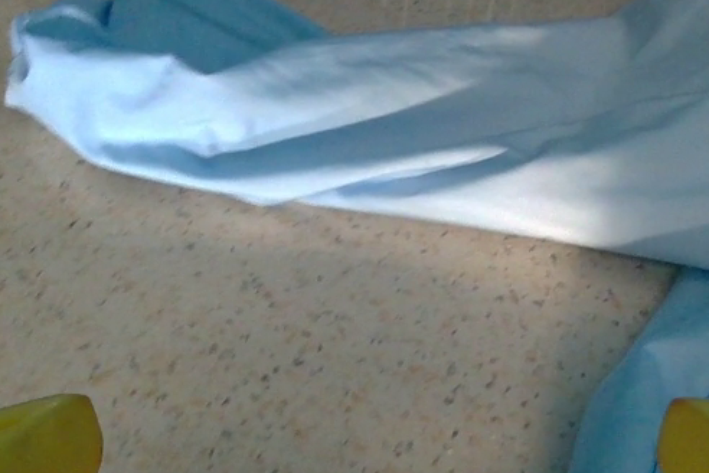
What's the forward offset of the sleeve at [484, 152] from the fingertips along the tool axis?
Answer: 0.148 metres forward.
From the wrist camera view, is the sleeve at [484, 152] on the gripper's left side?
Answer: no
